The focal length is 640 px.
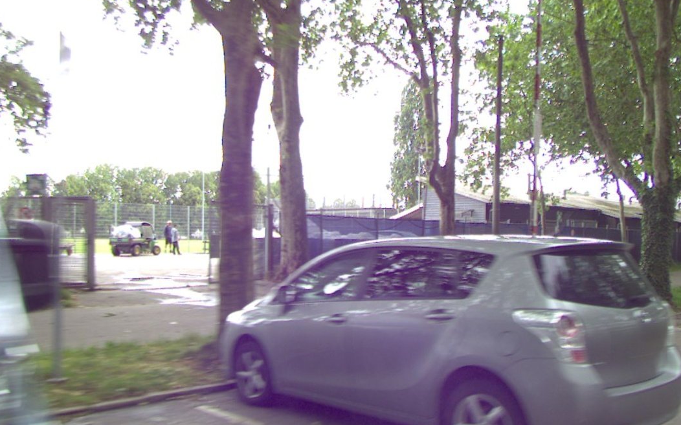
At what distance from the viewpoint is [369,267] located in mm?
5327

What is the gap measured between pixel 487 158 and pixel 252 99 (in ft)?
81.2

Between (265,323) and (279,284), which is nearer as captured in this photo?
(279,284)

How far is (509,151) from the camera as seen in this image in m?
29.4

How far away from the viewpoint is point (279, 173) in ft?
59.3

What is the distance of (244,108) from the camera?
8017 millimetres

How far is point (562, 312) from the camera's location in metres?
4.12

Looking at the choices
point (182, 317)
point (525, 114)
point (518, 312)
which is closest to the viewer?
point (518, 312)

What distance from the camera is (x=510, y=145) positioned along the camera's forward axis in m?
26.7

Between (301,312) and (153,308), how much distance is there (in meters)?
7.40

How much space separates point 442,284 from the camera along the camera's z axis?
15.5 feet

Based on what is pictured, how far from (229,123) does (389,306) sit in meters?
3.85

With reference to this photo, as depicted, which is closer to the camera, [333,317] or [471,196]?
[333,317]

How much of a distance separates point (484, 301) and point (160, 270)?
20.0 metres

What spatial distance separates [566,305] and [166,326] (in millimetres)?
7730

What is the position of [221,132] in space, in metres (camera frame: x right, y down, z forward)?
(-1.51, -0.96, 8.03)

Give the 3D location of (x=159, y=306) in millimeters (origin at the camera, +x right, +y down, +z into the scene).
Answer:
(-3672, 1822, 12699)

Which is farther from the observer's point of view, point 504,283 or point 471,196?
point 471,196

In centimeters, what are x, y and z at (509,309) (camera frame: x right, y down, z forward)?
(109, 61, 424)

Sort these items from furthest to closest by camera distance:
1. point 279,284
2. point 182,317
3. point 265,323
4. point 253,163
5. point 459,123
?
point 459,123
point 182,317
point 253,163
point 265,323
point 279,284

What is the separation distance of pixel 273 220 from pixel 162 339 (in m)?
10.2

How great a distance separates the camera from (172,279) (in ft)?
59.8

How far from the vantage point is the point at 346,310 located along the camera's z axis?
536 cm
